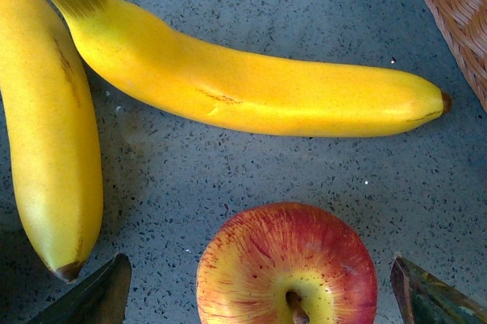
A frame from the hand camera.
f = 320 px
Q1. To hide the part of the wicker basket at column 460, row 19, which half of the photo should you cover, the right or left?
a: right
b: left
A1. a

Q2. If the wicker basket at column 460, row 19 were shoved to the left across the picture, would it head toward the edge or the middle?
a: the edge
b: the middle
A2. b

